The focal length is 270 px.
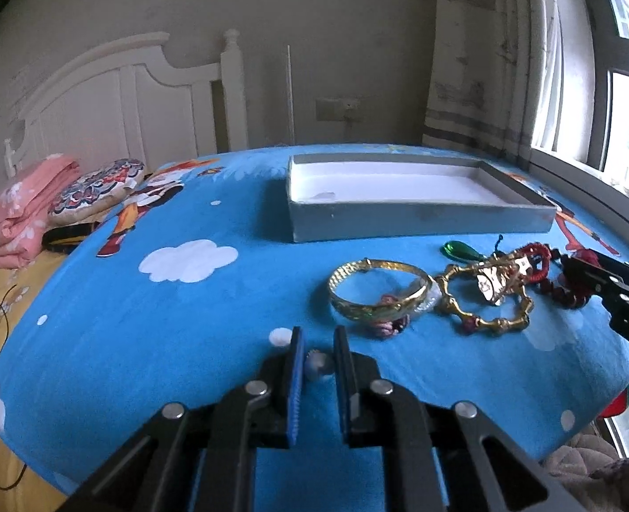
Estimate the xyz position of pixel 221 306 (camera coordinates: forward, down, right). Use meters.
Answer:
(0.160, 0.030, -0.057)

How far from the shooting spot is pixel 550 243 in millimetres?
214

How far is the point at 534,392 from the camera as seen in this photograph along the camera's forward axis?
0.304ft

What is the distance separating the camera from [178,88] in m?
0.798

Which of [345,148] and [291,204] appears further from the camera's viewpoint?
[345,148]

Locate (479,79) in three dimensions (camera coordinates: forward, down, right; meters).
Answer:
(0.586, -0.544, 0.495)

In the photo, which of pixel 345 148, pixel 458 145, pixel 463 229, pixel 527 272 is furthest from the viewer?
pixel 458 145

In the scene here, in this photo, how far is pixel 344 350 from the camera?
0.097 metres

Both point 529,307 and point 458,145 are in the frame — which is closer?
point 529,307

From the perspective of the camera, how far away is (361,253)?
0.203m

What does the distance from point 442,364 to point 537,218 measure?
0.727 ft

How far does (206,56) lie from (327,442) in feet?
3.730

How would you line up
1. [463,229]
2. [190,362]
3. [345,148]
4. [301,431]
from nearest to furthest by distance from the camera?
[301,431]
[190,362]
[463,229]
[345,148]

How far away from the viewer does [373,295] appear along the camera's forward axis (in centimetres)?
16.3

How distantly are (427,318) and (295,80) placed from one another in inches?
39.60

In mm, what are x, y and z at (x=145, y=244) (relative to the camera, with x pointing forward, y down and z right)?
(232, -13, -166)

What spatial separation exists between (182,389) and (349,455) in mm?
83

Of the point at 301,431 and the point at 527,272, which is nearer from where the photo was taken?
the point at 301,431

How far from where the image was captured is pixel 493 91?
562 mm

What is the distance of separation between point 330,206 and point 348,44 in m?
0.972

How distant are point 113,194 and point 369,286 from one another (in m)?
0.759

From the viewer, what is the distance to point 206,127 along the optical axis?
896 mm

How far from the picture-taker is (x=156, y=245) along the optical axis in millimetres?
228
